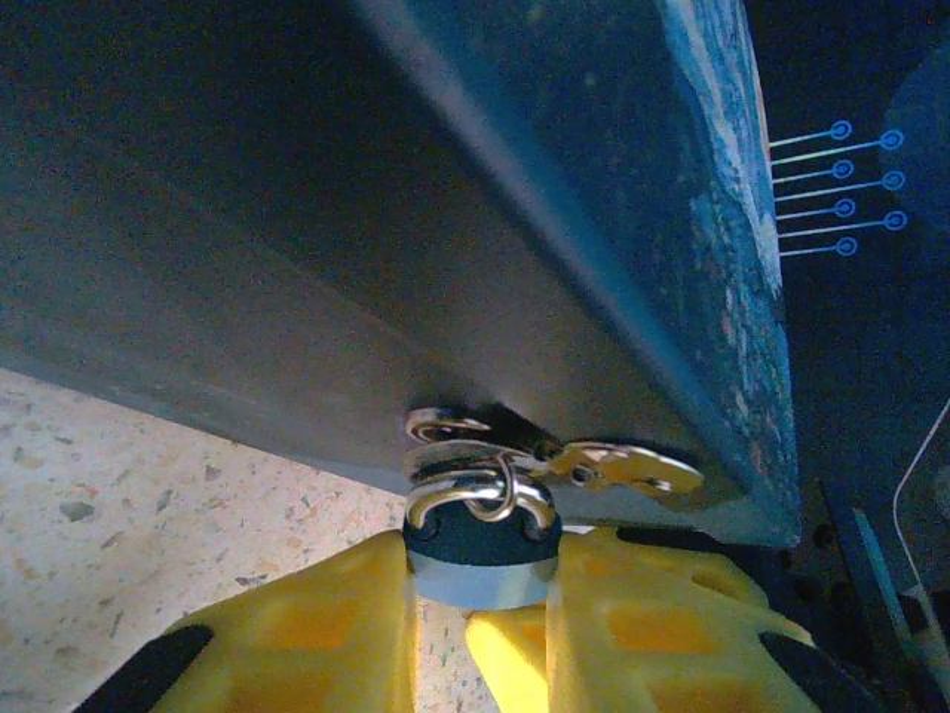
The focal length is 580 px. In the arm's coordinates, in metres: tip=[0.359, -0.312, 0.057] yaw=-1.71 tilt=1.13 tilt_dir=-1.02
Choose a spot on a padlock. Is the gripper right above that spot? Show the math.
Padlock: at (481, 556)
Spot straight below the gripper: (301, 540)
Gap right in the image ≈ -0.010 m (measured in the arm's xy plane; from this camera angle, the point appears right of the landing spot)
Gap up in the image ≈ 0.005 m (measured in the arm's xy plane; from this camera angle, the point appears below the landing spot)
Image right, in the arm's axes = (cos(yaw), sin(yaw)) = (cos(-1.71), sin(-1.71)) = (-0.139, -0.990)
Image up, in the arm's axes = (-sin(yaw), cos(yaw)) = (0.990, -0.139)
Move = gap right × image right + gap up × image up = -0.010 × (-0.139, -0.990) + 0.005 × (0.990, -0.139) = (0.006, 0.009) m
New position = tip + move = (0.359, -0.312) + (0.006, 0.009) = (0.365, -0.303) m
Length of the move = √(0.006² + 0.009²) = 0.011 m
Lined up (within 0.02 m)? 0.011 < 0.02, so yes
